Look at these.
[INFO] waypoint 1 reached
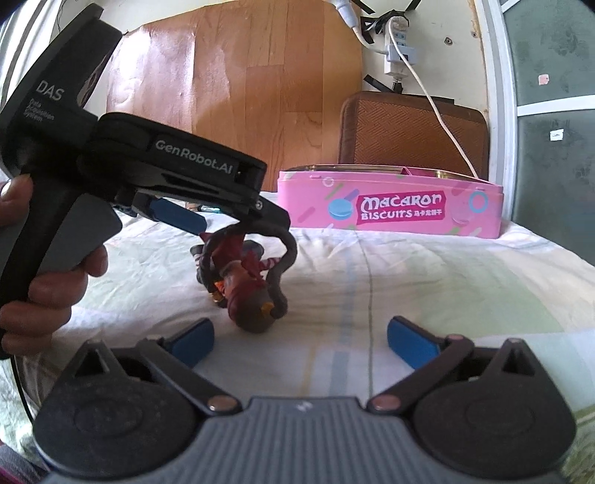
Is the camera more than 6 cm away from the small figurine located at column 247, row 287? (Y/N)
Y.
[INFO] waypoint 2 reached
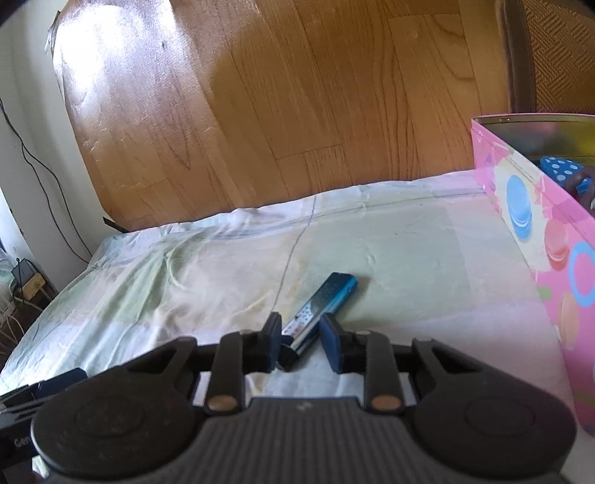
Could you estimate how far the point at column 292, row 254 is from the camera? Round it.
24 cm.
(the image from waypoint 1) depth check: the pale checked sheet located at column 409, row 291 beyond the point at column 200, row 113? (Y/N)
N.
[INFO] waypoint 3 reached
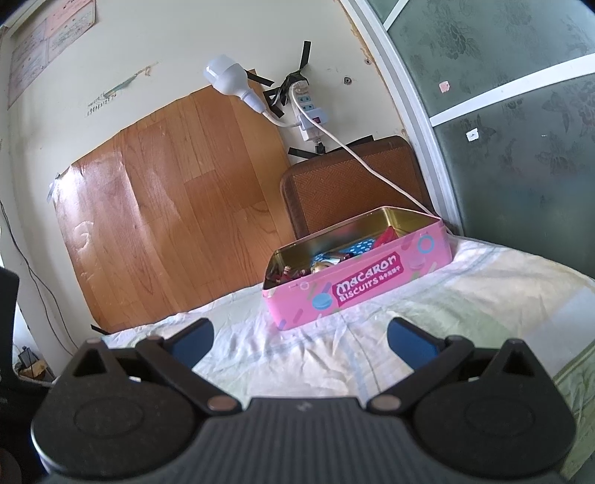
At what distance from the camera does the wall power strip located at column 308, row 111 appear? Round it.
About 58 cm.
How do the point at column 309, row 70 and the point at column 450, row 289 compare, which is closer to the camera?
The point at column 450, row 289 is closer to the camera.
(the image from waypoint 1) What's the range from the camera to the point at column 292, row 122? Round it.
Somewhere near 58 cm.
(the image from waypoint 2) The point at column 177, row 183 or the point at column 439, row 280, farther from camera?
The point at column 177, row 183 is further.
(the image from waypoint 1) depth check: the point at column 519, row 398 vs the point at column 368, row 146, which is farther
the point at column 368, row 146
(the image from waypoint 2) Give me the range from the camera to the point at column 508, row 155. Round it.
15 cm.
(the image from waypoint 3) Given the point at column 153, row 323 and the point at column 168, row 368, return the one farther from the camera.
It's the point at column 153, row 323.
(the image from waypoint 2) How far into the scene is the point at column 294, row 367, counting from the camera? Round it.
15 cm from the camera.
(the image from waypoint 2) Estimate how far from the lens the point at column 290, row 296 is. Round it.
20 cm or so.
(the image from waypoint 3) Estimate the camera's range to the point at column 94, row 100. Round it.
Looks like 57 cm.
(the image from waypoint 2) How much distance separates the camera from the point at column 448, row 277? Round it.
16 cm, roughly.
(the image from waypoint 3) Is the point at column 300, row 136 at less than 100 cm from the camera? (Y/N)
Y.
